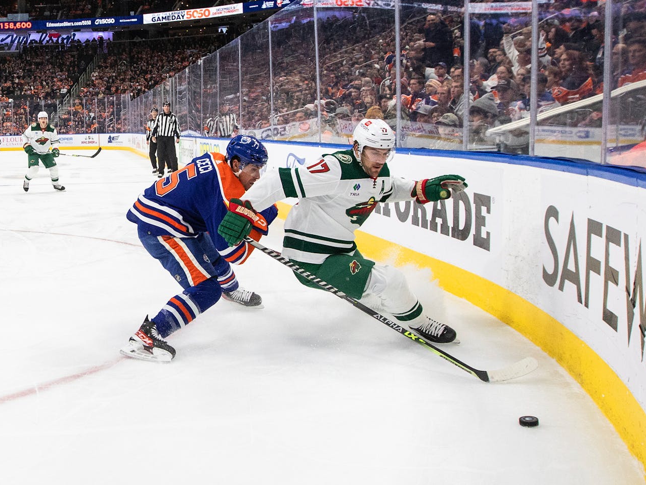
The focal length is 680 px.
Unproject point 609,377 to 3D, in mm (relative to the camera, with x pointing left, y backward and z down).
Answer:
(-889, -2102, 420)

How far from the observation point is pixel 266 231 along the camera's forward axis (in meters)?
2.73

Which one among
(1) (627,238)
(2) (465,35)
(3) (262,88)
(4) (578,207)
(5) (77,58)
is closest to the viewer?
(1) (627,238)

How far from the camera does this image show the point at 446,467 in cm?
180

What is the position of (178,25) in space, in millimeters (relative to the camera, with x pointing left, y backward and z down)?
(5968, -28034, -8963)

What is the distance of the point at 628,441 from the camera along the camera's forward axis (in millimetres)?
1909

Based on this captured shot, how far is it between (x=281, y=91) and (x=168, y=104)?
188 inches

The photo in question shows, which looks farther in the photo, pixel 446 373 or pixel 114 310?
pixel 114 310

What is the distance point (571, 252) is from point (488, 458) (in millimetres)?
952

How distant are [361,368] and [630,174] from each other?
118 cm

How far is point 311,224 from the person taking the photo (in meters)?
2.84

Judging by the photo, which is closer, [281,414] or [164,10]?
[281,414]

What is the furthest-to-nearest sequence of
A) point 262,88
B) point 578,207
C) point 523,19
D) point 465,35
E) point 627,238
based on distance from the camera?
point 262,88 > point 465,35 > point 523,19 > point 578,207 > point 627,238

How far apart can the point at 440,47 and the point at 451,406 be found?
241 centimetres

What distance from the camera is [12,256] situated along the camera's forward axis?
488 cm

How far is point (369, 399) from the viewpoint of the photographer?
2.30 meters

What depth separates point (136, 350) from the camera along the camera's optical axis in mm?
2709

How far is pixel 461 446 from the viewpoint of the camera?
6.31 feet

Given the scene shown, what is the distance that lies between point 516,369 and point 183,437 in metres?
1.18

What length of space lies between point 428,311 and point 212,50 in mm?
25755

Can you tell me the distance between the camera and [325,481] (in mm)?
1736

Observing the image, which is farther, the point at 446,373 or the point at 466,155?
the point at 466,155

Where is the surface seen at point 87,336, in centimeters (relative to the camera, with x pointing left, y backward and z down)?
(105, -303, 42)
